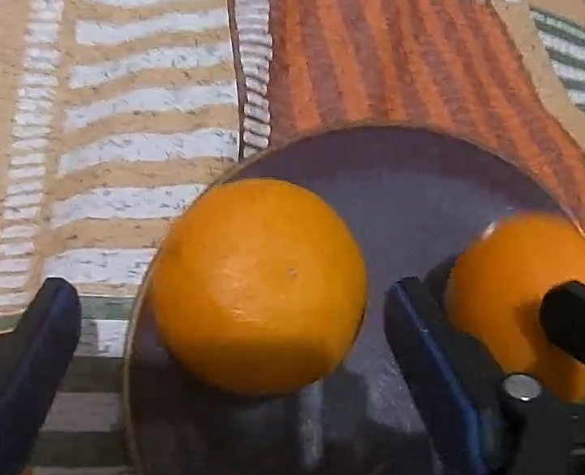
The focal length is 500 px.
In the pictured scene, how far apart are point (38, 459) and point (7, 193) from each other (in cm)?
10.6

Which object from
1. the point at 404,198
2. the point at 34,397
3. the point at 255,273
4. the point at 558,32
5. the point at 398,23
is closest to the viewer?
the point at 34,397

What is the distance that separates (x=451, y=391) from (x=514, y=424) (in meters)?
0.013

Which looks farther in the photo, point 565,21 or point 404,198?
point 565,21

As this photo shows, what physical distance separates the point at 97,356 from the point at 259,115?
115 millimetres

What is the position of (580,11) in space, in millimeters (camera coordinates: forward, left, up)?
(343, -252, 177)

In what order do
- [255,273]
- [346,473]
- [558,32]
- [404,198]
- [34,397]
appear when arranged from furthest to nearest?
[558,32]
[404,198]
[346,473]
[255,273]
[34,397]

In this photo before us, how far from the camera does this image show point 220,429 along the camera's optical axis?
14.7cm

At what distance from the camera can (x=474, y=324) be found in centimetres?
14.0

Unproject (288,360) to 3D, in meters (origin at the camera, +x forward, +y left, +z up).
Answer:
(0.128, 0.001, -0.032)

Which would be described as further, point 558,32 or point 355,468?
point 558,32

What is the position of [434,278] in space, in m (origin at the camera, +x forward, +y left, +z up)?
(0.185, -0.054, -0.017)

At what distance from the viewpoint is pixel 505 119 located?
0.801 ft

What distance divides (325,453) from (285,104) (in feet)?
0.467

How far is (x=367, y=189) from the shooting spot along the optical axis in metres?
0.189

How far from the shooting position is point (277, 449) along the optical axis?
0.489 ft

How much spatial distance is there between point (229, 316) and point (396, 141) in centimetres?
10.7

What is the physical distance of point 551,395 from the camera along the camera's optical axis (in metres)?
0.077

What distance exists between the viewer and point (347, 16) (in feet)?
0.791

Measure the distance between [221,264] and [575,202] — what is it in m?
0.191

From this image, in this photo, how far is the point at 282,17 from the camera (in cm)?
22.6

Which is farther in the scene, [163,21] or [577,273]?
[163,21]

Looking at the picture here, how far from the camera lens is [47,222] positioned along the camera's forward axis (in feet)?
0.558
